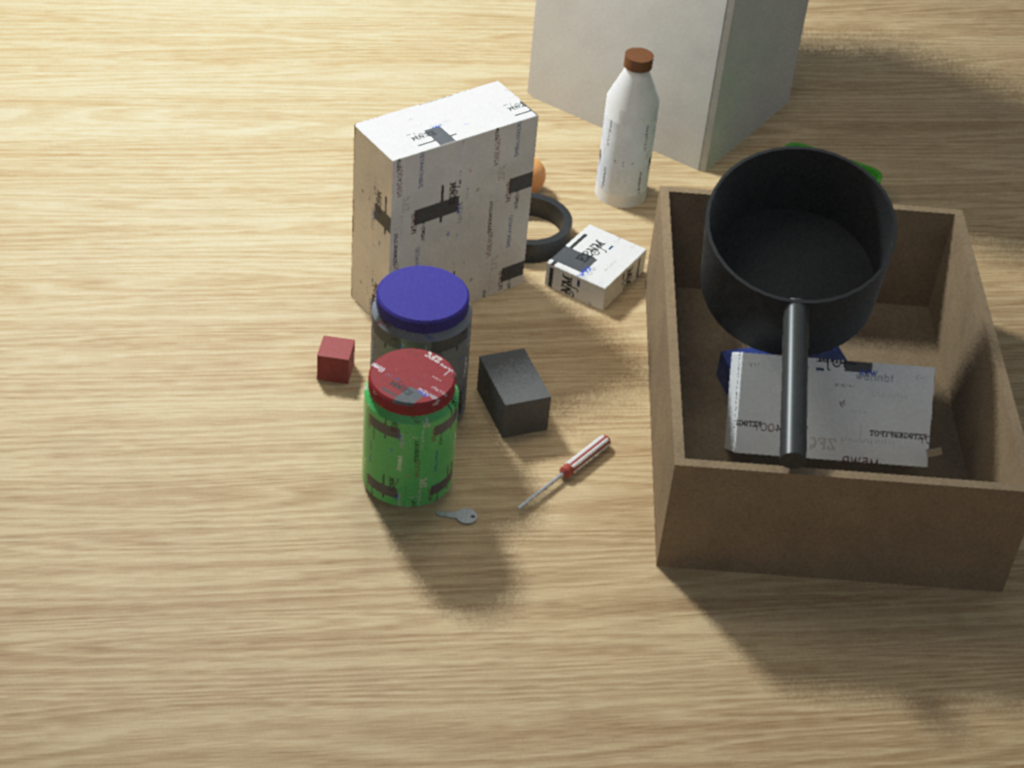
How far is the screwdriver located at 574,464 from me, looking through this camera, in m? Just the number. 1.61
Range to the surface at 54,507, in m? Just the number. 1.54
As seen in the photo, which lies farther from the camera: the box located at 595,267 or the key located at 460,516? box
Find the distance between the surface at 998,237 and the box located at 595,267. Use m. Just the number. 0.47
